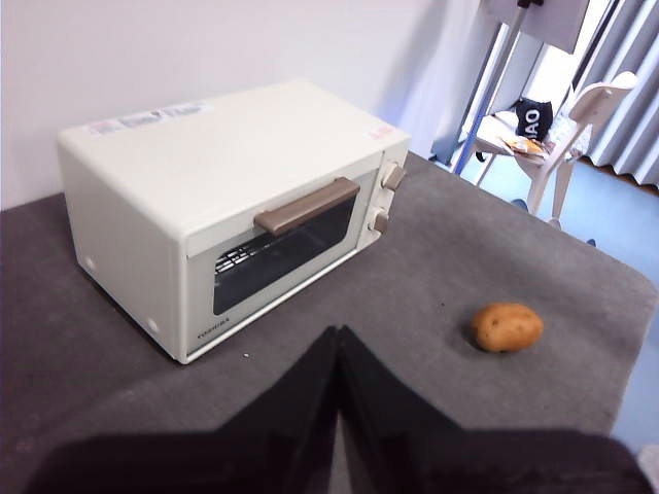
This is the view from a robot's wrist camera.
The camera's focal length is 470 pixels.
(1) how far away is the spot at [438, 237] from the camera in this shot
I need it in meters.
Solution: 0.805 m.
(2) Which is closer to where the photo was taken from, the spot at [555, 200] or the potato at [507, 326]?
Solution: The potato at [507, 326].
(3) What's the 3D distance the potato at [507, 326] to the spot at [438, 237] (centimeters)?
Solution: 24.7 cm.
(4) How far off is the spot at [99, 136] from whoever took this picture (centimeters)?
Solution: 47.0 cm.
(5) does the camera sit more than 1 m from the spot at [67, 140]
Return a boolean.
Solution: False
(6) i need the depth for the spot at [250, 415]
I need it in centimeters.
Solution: 8.4 cm.
